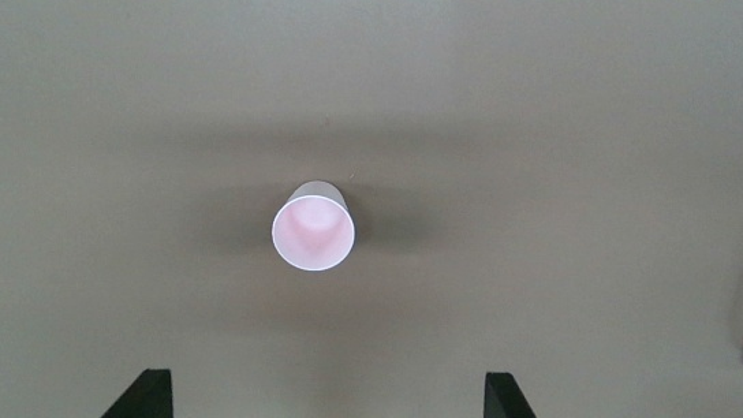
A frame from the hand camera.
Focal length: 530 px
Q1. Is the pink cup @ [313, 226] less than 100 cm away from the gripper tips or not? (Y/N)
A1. Y

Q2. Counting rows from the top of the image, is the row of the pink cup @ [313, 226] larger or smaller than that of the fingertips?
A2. smaller

